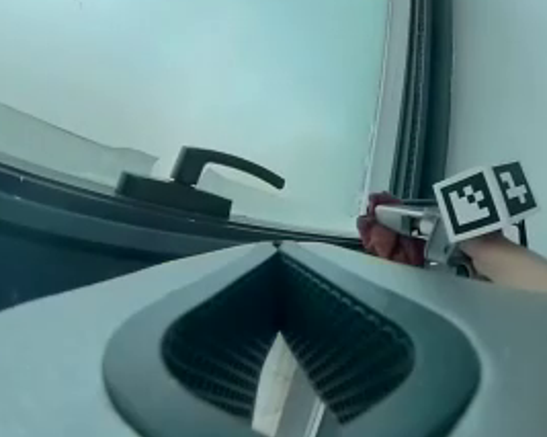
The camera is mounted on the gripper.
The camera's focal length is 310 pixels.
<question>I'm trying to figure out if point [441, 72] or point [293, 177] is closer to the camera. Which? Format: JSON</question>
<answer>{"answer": "point [293, 177]"}</answer>
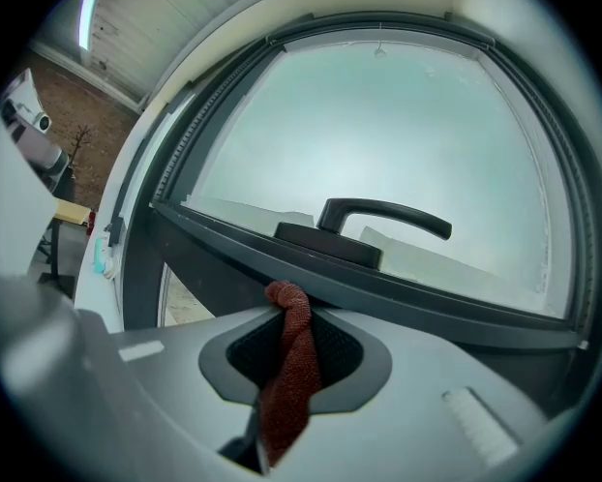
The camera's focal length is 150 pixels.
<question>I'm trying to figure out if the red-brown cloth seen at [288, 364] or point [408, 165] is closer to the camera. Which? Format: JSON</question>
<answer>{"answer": "red-brown cloth seen at [288, 364]"}</answer>
